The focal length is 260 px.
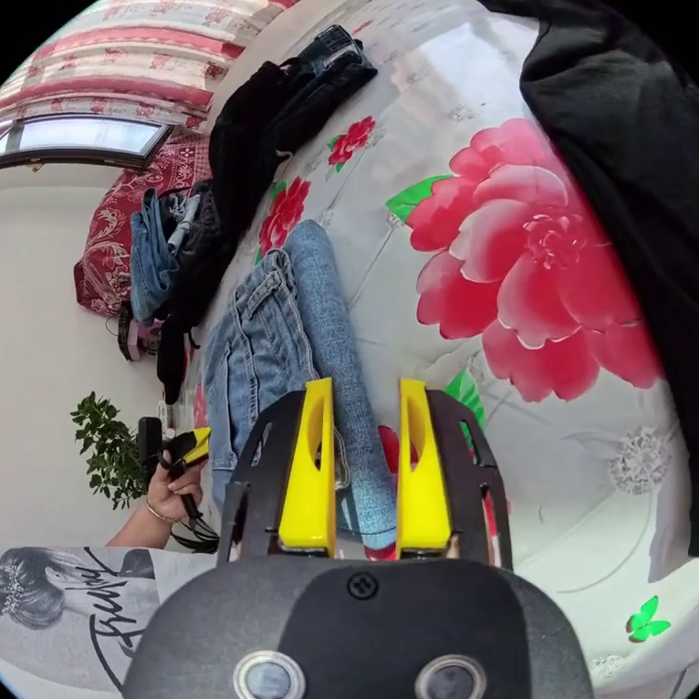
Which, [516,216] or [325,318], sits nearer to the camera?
[516,216]

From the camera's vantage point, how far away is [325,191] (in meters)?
0.29

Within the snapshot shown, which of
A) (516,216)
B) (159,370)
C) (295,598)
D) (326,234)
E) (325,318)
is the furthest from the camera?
(159,370)

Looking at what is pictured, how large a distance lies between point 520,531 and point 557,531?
0.02 meters

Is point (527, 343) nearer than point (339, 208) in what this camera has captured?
Yes

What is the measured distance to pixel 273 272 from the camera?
0.22 metres

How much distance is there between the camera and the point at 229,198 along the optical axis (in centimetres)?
42.6

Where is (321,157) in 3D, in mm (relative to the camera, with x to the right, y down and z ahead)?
(-40, -275, 313)

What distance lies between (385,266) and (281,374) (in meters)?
0.12

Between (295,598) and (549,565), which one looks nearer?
(295,598)

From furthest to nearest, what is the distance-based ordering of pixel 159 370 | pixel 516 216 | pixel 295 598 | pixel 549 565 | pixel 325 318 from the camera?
pixel 159 370 > pixel 325 318 > pixel 516 216 > pixel 549 565 > pixel 295 598

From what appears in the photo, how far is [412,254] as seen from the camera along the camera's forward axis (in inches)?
7.06

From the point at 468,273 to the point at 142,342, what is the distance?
1403 mm

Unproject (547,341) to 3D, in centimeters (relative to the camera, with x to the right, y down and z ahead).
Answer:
(10.0, -0.7, 10.7)

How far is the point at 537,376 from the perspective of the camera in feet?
0.36

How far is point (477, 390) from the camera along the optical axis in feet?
0.43

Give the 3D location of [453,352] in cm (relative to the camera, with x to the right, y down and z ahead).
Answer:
(6.2, 0.1, 14.5)

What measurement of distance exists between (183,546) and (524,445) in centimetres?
155.4

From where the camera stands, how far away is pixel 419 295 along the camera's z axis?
0.557ft

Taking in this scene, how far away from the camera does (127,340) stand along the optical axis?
0.96m

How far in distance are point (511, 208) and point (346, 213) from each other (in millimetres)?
164

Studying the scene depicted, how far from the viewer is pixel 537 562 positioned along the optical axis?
0.08 metres

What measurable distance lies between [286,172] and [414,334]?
0.40m
